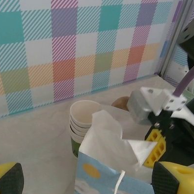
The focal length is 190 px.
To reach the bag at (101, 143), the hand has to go right.
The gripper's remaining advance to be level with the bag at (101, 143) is 16 cm.
